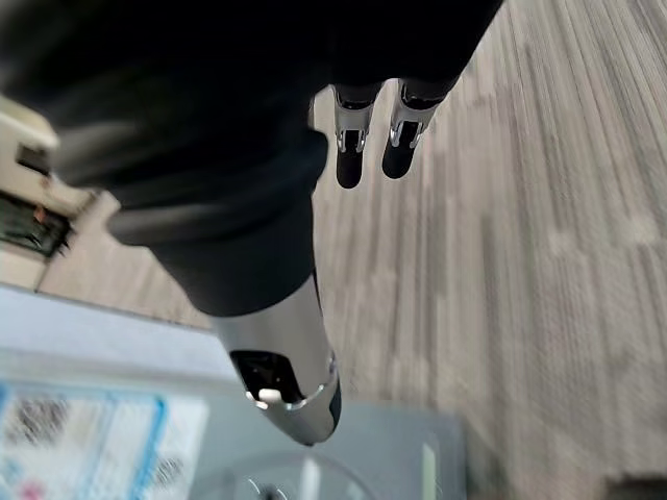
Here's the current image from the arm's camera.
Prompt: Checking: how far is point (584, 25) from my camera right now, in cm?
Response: around 80.6 cm

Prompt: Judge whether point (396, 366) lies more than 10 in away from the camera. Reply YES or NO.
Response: YES

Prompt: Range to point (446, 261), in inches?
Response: around 31.0 in

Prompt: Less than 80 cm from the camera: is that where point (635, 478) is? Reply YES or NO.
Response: YES

